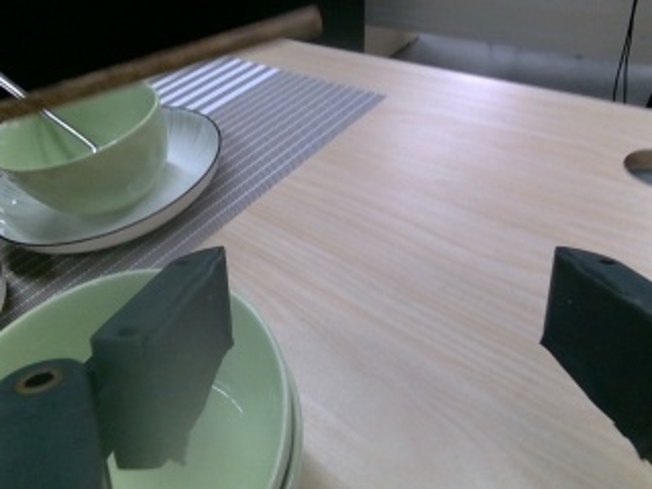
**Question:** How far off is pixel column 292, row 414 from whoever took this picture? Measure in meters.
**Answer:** 0.139

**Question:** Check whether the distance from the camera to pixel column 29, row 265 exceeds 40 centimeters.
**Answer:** no

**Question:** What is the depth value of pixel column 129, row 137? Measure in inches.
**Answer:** 11.9

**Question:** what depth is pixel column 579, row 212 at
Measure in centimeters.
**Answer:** 29.1

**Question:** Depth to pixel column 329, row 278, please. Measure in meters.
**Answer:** 0.282

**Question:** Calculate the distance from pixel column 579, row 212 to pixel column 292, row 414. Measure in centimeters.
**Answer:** 24.9

